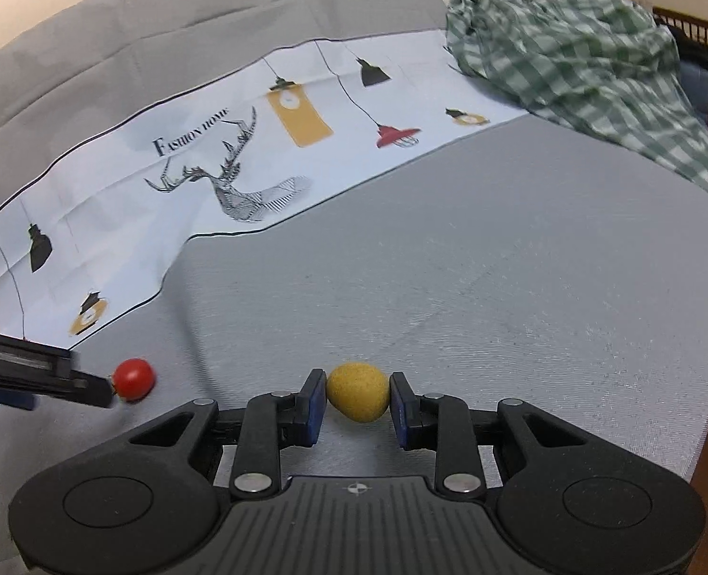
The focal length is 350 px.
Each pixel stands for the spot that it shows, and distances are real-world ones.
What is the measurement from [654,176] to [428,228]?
0.369 metres

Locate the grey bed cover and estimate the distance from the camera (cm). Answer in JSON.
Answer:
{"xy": [527, 273], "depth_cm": 21.8}

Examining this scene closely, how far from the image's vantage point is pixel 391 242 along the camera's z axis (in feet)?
0.896

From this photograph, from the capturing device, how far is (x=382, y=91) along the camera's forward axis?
1.749ft

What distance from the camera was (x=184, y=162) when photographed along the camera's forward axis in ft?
1.455

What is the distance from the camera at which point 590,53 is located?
437mm

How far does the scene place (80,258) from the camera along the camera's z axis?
376 mm

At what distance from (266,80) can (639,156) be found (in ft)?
1.936

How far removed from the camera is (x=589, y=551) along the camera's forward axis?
32 mm

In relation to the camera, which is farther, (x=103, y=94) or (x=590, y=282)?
(x=103, y=94)

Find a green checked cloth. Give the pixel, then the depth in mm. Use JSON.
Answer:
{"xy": [589, 58], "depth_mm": 442}

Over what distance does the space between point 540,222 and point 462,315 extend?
13.2 centimetres

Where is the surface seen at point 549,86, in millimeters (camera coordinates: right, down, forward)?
(338, -355, 480)

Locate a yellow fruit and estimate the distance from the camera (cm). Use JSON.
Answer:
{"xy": [357, 391], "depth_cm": 12.6}

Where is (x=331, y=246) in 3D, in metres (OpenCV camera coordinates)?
(-0.018, -0.033, 0.287)

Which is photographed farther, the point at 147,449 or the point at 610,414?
the point at 610,414

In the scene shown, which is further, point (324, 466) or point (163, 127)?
point (163, 127)

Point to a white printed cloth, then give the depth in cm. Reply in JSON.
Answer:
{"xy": [210, 167], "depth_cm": 43.0}

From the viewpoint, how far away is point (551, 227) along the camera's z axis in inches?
10.25

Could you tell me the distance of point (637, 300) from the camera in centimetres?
18.8

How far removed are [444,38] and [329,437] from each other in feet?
2.720
